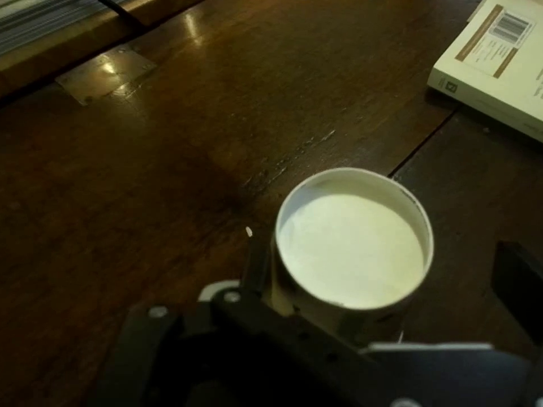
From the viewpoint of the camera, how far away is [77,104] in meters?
0.393

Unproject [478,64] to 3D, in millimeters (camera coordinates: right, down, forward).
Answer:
(172, -116, 333)

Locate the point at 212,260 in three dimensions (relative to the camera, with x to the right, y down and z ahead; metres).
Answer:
(-0.038, 0.038, 0.276)

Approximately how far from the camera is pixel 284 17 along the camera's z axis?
45.2cm

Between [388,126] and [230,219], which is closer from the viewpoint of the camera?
[230,219]

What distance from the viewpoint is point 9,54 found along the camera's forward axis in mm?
475

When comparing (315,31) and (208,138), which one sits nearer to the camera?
(208,138)

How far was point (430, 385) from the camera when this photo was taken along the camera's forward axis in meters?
0.082

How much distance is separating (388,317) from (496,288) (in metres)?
0.046

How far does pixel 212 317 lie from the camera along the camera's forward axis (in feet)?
0.373

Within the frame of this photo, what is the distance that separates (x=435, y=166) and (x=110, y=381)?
278 millimetres

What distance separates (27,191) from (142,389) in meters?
0.294

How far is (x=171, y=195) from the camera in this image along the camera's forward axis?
12.31 inches

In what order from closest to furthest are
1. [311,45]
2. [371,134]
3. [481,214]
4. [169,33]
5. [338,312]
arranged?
1. [338,312]
2. [481,214]
3. [371,134]
4. [311,45]
5. [169,33]

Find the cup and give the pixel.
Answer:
[353,248]

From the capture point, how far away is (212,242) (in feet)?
0.932

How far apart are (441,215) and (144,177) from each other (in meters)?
0.222

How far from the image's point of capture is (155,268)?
277 millimetres
